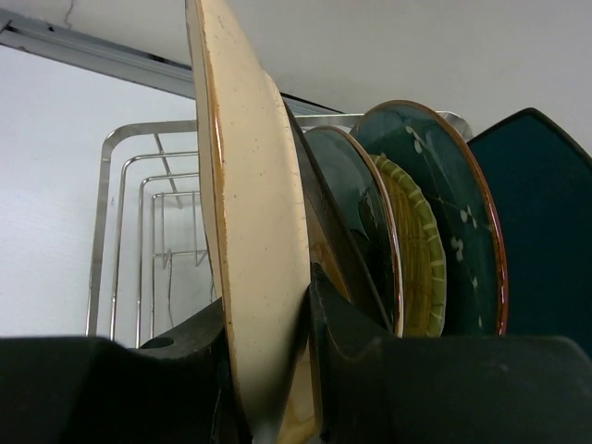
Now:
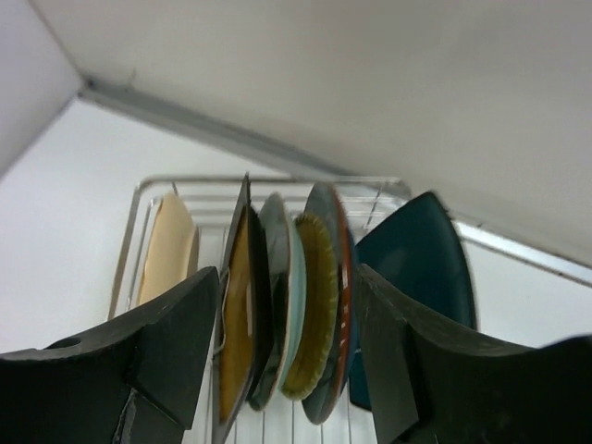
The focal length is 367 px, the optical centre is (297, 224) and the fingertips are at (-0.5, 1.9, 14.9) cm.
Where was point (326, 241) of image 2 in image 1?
[406, 186]
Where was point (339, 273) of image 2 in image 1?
[437, 224]
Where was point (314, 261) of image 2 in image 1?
[396, 209]
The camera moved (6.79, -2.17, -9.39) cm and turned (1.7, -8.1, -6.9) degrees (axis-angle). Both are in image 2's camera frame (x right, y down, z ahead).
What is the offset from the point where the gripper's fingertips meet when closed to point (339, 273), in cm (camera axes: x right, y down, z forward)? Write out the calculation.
In image 1: (437, 224)
Lens distortion: small
Corrected for the turn = (437, 224) rotated by (-1.7, 8.1, 6.9) degrees = (499, 257)
Parallax in x = 499 - 339 = 160 px
Pixels from centre = 499 - 297 = 202 px
Depth = (focal length × move right - pixels from centre × move ahead) / parallax = (367 × 6.79 - 202 × (-9.39)) / 160 = (2491.93 - (-1896.78)) / 160 = 4388.71 / 160 = 27.4 cm
Right of the camera = (x - centre x) × depth / focal length = (339 - 297) × 27.4 / 367 = 3.1 cm
Down from the camera = (y - centre y) × depth / focal length = (273 - 224) × 27.4 / 367 = 3.7 cm
From the fingertips = (right, down, depth) - fingertips = (3.1, 3.7, 27.4) - (-0.5, 1.9, 14.9) = (3.6, 1.8, 12.5) cm
If I closed now, would that point be between the fingertips? no
